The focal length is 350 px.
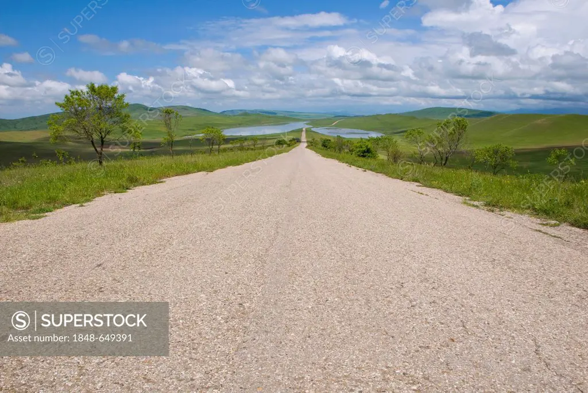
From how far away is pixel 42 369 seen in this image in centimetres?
296

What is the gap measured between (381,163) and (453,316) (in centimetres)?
2427

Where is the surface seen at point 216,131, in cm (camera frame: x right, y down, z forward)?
(-1433, -1204, 6538)

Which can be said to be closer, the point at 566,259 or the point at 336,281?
the point at 336,281

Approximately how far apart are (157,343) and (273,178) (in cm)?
1524

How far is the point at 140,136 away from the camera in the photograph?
33031 mm

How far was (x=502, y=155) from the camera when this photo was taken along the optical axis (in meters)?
67.1

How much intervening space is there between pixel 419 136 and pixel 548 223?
2727 inches

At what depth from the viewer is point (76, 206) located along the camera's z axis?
1012cm

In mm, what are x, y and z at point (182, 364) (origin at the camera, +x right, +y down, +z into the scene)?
(-966, 1463, 3064)

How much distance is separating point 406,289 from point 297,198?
733cm

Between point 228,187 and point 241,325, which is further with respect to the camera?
point 228,187

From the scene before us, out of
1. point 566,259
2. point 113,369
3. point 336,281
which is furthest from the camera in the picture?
point 566,259

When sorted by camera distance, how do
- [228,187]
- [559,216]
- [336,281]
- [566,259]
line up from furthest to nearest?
[228,187] > [559,216] > [566,259] > [336,281]

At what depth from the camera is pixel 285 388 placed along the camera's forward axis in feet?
9.23

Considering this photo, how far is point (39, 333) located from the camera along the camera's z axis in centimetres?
351

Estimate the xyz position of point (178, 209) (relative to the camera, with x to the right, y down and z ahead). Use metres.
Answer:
(-3.15, 0.36, 9.59)

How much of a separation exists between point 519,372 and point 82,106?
109 feet

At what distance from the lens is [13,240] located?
6590 millimetres

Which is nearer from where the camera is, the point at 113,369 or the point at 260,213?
the point at 113,369

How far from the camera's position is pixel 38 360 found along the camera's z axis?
10.2 feet

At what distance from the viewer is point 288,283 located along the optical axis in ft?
15.9

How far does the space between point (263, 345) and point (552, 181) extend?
13.9m
